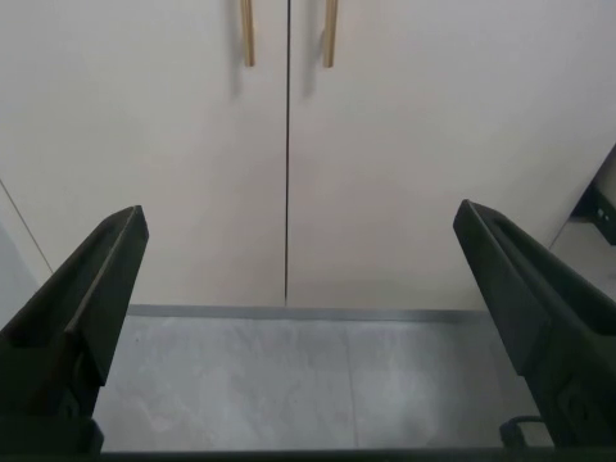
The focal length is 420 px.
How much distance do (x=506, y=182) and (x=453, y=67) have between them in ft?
0.637

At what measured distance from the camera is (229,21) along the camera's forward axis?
0.408 meters

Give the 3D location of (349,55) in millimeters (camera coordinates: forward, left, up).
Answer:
(440, -42, 183)

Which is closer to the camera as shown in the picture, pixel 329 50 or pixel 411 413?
pixel 329 50

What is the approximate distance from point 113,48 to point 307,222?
13.12 inches

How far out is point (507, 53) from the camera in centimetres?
44.9

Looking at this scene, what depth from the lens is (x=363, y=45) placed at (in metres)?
0.433

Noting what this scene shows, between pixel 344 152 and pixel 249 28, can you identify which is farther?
pixel 344 152

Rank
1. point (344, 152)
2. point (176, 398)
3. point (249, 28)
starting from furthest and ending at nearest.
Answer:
point (176, 398) → point (344, 152) → point (249, 28)

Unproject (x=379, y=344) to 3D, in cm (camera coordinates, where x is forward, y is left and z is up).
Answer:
(85.9, -14.3, -23.1)

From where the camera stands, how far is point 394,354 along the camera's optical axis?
2.759ft

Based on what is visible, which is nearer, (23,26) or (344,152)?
(23,26)

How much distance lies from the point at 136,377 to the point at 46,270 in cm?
26.7

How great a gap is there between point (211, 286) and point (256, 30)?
44.2 centimetres

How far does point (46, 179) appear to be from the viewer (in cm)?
52.8

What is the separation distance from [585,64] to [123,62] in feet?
1.610

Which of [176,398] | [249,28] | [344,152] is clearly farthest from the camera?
[176,398]

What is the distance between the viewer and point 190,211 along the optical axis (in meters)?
0.585

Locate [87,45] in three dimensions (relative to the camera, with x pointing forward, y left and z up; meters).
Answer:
(0.414, 0.229, 0.194)

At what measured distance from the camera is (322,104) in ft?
1.570

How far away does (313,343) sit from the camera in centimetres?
85.4

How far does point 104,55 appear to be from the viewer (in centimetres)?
42.2

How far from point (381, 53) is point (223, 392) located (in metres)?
0.632
